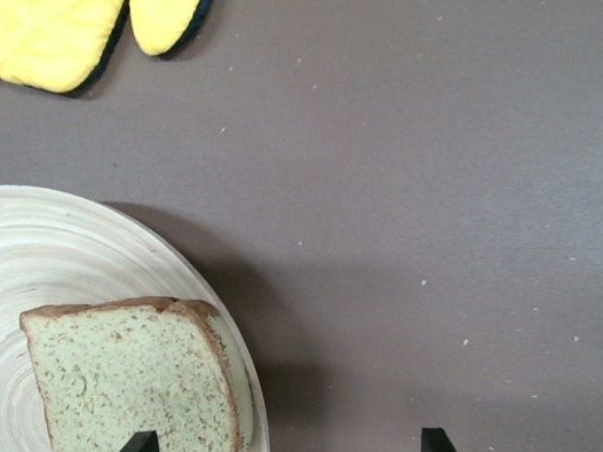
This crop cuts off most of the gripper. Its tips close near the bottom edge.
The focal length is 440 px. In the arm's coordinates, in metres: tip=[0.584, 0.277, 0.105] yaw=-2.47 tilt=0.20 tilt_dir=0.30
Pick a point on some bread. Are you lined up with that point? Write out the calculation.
Bread: pixel (127, 366)
Spot straight below the gripper: (333, 366)
Offset right in the image ≈ -0.108 m
Offset up in the image ≈ 0.007 m
Image right, in the arm's axes = (cos(yaw), sin(yaw)) = (cos(-2.47), sin(-2.47)) = (-0.783, -0.622)
Image up, in the arm's axes = (-sin(yaw), cos(yaw)) = (0.622, -0.783)
Move = offset right × image right + offset up × image up = -0.108 × (-0.783, -0.622) + 0.007 × (0.622, -0.783) = (0.089, 0.062) m
Goal = tip + move = (0.584, 0.277) + (0.089, 0.062) = (0.673, 0.339) m
Distance to move = √(0.089² + 0.062²) = 0.108 m
Lined up (within 0.02 m)? 0.108 ≥ 0.02, so no
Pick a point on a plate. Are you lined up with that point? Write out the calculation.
Plate: pixel (31, 246)
Spot straight below the gripper: (333, 366)
Offset right in the image ≈ -0.181 m
Offset up in the image ≈ 0.075 m
Image right, in the arm's axes = (cos(yaw), sin(yaw)) = (cos(-2.47), sin(-2.47)) = (-0.783, -0.622)
Image up, in the arm's axes = (-sin(yaw), cos(yaw)) = (0.622, -0.783)
Move = offset right × image right + offset up × image up = -0.181 × (-0.783, -0.622) + 0.075 × (0.622, -0.783) = (0.188, 0.054) m
Goal = tip + move = (0.584, 0.277) + (0.188, 0.054) = (0.772, 0.331) m
Distance to move = √(0.188² + 0.054²) = 0.196 m
Lined up (within 0.02 m)? 0.196 ≥ 0.02, so no
